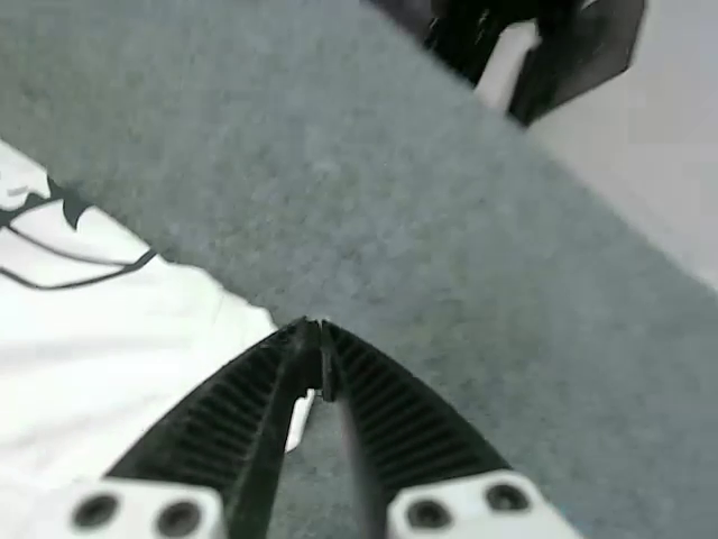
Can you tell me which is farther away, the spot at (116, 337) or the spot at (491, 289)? Checking the spot at (116, 337) against the spot at (491, 289), the farther from the camera turns out to be the spot at (491, 289).
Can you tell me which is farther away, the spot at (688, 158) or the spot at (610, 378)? Checking the spot at (688, 158) against the spot at (610, 378), the farther from the camera turns out to be the spot at (688, 158).
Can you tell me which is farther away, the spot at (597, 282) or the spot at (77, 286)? Checking the spot at (597, 282) against the spot at (77, 286), the farther from the camera turns out to be the spot at (597, 282).
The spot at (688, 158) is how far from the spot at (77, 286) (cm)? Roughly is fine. The spot at (77, 286) and the spot at (688, 158) sit about 75cm from each other.
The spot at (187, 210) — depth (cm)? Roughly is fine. The spot at (187, 210) lies at roughly 27cm from the camera.
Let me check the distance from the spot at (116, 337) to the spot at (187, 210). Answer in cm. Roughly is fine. The spot at (187, 210) lies at a distance from the spot at (116, 337) of about 7cm.
